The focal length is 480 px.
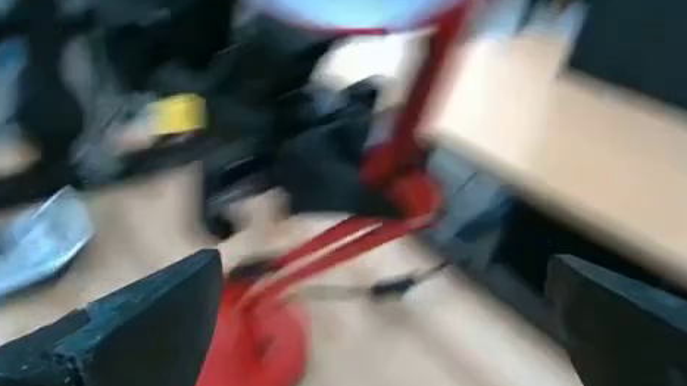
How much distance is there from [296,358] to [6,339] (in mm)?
294

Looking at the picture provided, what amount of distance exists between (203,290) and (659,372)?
80 millimetres

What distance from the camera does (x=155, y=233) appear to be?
0.646m

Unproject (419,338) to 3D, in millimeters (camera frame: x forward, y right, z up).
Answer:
(553, 89, -169)

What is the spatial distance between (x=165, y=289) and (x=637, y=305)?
7.9 cm

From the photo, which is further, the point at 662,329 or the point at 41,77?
the point at 41,77

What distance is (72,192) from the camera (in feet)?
2.275

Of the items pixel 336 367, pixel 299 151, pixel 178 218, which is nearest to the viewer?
pixel 299 151

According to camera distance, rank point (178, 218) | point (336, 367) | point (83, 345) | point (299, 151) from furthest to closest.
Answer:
point (178, 218), point (336, 367), point (299, 151), point (83, 345)

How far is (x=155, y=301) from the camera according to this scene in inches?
3.01

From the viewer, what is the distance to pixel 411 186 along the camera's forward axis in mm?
287

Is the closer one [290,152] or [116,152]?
[290,152]

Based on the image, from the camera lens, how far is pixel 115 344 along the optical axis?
65 mm

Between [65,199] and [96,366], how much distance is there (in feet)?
2.349

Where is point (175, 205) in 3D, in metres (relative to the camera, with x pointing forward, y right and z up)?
(0.709, -0.251, -0.019)

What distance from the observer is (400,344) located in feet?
1.775

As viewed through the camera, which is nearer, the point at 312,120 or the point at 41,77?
the point at 312,120

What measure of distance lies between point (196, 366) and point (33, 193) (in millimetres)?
706

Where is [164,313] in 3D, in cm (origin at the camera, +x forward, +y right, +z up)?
(7.8, -3.0, -2.0)

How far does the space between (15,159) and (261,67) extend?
0.570 metres

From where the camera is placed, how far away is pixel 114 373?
2.53 inches

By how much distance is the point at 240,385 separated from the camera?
0.429 m

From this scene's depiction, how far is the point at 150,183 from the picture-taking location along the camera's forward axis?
74.9 centimetres
